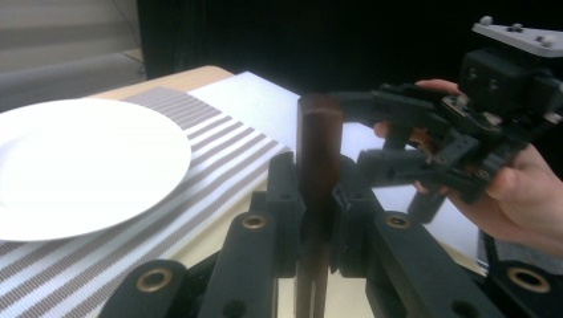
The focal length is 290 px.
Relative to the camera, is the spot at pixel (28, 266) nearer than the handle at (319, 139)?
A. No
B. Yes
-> A. No
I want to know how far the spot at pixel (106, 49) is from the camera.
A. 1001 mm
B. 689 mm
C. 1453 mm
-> C. 1453 mm
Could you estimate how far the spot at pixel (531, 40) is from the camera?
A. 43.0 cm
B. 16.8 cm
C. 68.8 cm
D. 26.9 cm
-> B. 16.8 cm
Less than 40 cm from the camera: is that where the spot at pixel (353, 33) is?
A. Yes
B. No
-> B. No
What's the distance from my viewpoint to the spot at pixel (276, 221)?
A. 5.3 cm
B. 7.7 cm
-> B. 7.7 cm
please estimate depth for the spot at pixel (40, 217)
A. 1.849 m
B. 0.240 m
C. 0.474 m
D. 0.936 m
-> B. 0.240 m
